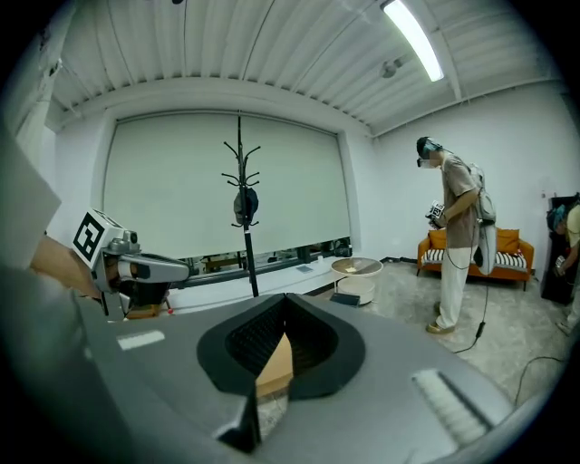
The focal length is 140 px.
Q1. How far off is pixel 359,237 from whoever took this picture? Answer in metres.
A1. 2.14

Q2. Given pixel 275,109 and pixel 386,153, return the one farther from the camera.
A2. pixel 386,153

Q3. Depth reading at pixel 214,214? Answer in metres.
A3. 1.43

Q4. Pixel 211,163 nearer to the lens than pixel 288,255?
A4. Yes

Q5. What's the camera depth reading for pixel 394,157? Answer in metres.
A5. 2.20

